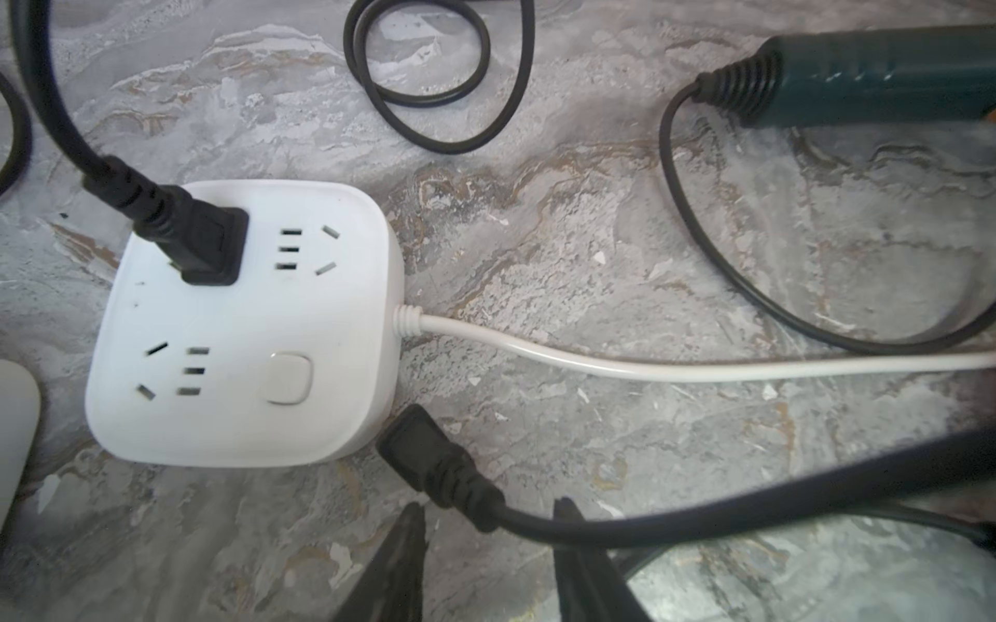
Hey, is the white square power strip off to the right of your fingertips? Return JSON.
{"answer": false}

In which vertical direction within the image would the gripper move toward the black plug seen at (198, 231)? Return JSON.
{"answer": "up"}

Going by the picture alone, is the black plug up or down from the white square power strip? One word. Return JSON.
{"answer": "up"}

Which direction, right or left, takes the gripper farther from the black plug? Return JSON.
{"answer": "right"}

